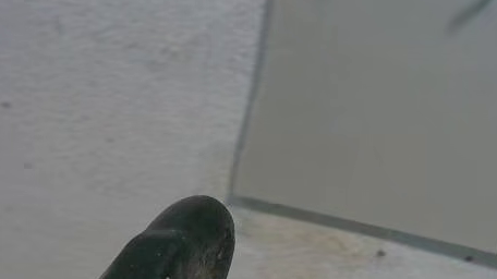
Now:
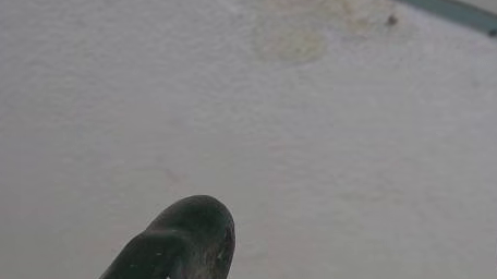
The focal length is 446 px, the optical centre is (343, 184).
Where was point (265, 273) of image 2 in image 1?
out of view
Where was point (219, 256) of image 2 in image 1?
on the gripper
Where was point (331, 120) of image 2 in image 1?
out of view
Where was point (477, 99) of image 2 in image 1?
out of view
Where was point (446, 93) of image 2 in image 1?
out of view
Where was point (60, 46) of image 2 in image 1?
out of view
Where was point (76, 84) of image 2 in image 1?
out of view
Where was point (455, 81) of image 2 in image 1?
out of view
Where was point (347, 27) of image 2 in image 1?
[342, 260]
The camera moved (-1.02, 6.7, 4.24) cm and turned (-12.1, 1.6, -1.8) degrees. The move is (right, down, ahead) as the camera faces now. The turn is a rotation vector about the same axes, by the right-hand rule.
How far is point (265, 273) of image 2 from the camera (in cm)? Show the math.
Same point in image 1: out of view, so can't triangulate
Depth by eye ≈ 32.6 cm
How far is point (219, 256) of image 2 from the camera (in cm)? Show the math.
Same point in image 1: it moves with the camera, so can't triangulate
Depth by eye ≈ 9.3 cm
